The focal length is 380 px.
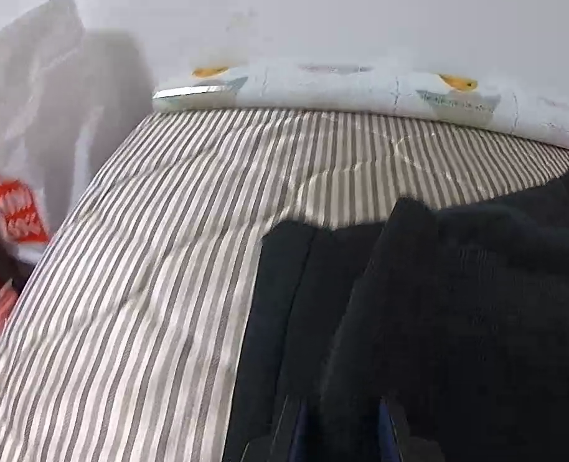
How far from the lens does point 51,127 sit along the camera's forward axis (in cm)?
32.8

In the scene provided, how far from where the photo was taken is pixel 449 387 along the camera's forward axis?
133 mm

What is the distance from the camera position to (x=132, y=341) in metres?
0.178

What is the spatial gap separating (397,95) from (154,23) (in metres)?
0.266

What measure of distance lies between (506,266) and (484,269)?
15 millimetres

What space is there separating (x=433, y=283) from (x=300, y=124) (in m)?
0.219

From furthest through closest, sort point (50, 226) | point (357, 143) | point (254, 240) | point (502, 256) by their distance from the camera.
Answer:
1. point (50, 226)
2. point (357, 143)
3. point (254, 240)
4. point (502, 256)

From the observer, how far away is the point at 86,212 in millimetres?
264

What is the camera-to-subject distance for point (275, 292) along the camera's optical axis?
168mm

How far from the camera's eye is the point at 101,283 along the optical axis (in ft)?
0.685

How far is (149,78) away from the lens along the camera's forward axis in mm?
396

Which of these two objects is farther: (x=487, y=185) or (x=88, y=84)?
(x=88, y=84)

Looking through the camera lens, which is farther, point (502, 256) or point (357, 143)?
point (357, 143)

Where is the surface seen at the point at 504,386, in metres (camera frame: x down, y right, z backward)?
(0.063, 0.092, -0.131)

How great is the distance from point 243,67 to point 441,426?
1.167ft

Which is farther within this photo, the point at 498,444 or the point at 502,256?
the point at 502,256

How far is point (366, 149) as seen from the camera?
30.5 cm

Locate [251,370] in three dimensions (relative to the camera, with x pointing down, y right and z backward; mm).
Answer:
(55, -14, -146)

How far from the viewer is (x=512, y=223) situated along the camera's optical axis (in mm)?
187

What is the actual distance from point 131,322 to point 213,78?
0.259 meters

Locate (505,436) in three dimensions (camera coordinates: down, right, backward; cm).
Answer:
(8.0, 8.8, -11.7)

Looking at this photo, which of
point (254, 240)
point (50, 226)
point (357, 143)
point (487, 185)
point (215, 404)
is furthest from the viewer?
point (50, 226)

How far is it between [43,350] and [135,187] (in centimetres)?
14.1
